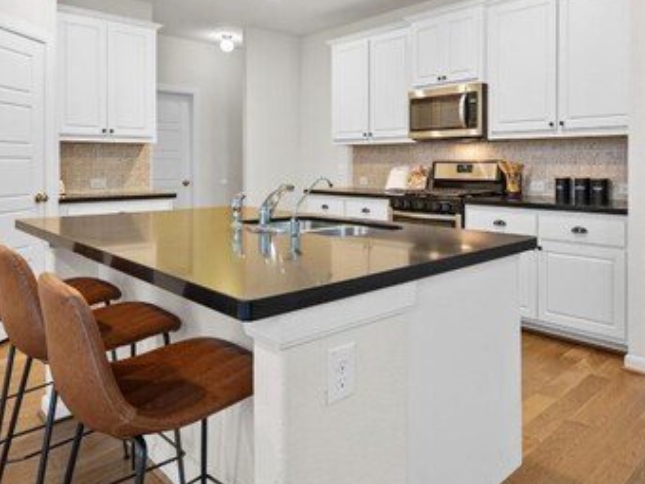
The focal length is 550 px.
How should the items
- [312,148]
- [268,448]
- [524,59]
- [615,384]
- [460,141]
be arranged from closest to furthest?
[268,448] → [615,384] → [524,59] → [460,141] → [312,148]

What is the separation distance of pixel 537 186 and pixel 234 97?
14.3ft

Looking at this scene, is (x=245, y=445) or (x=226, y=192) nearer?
(x=245, y=445)

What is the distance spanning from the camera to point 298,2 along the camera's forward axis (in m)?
5.18

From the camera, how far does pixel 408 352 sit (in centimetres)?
147

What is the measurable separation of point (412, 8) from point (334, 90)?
1132 mm

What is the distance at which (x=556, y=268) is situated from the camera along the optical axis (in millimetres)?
3461

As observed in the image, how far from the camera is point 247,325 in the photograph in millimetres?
1144

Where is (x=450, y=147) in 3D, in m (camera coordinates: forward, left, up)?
(4.96, -1.19, 0.88)

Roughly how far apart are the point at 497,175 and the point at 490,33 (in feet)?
3.63

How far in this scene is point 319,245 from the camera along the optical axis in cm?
180

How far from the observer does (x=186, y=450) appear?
2.15m

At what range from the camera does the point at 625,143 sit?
371cm

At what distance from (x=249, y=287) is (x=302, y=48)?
19.1 ft

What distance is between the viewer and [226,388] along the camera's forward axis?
57.3 inches

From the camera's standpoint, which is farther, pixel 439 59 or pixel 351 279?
pixel 439 59

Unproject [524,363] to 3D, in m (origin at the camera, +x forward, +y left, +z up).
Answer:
(3.18, -1.19, -0.71)

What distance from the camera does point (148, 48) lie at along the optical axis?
17.1 ft

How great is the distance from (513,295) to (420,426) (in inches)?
22.9

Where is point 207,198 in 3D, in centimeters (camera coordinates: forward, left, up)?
(719, 138, 57)

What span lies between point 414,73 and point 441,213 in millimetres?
1407

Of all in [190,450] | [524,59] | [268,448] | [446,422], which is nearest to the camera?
[268,448]

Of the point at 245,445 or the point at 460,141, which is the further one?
the point at 460,141
